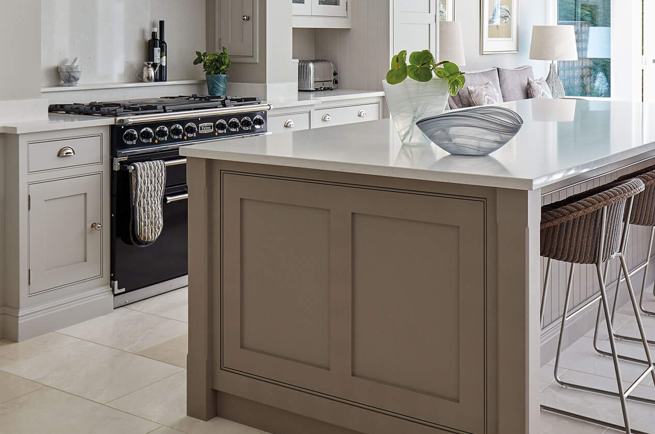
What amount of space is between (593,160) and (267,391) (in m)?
1.30

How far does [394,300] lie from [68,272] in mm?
2136

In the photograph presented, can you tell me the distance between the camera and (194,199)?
3.06 metres

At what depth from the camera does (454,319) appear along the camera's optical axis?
8.29ft

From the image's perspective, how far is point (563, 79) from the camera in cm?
920

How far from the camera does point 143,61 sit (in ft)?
17.1

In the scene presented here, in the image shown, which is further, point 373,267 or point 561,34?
point 561,34

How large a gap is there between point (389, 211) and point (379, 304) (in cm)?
29

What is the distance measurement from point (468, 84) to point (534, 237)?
196 inches

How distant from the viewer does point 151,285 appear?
15.3 ft

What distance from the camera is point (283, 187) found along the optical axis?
285 centimetres

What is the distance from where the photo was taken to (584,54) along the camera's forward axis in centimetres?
919

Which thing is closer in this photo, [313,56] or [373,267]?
[373,267]

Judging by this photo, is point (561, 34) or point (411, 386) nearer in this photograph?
point (411, 386)

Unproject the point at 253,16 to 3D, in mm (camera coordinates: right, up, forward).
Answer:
(-455, 1231, 5361)

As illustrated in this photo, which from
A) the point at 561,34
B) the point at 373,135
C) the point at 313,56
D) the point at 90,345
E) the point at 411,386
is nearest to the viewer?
the point at 411,386

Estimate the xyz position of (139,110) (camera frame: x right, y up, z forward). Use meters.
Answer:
(-0.95, 0.54, 4.49)

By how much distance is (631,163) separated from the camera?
3473 millimetres

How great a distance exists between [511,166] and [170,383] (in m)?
1.70

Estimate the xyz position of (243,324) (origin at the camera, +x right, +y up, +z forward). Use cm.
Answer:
(-28, -36, 303)

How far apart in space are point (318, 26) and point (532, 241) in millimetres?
4078

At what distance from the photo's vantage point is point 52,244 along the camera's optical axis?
13.6 ft

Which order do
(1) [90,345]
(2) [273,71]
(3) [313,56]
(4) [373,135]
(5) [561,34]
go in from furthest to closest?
(5) [561,34], (3) [313,56], (2) [273,71], (1) [90,345], (4) [373,135]
